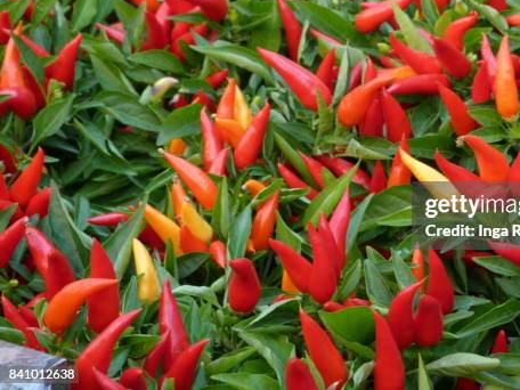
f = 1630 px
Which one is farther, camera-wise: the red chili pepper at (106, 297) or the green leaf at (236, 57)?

Farther: the green leaf

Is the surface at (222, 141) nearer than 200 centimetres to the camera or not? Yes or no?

Yes

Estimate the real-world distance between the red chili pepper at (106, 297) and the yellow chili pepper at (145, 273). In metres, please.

It comes to 0.042 metres.

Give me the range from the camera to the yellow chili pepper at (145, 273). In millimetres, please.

Roughly 783 millimetres from the viewpoint.

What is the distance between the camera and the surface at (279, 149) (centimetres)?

86.2 centimetres or so.

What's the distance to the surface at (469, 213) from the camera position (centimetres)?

78.5 centimetres or so.

